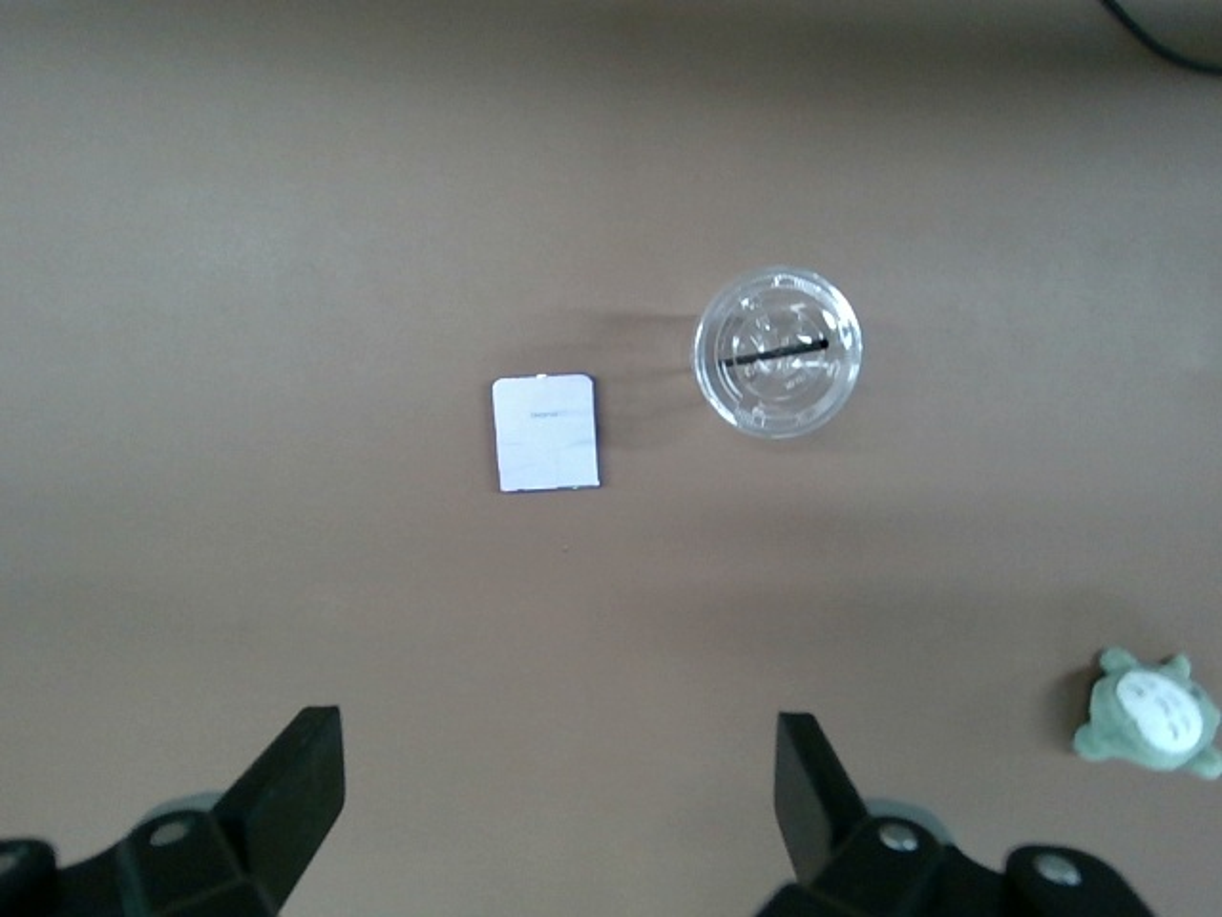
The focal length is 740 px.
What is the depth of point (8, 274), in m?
0.53
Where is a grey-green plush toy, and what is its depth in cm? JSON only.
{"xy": [1152, 715], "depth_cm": 56.1}
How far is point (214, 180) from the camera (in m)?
0.53
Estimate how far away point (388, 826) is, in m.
0.60
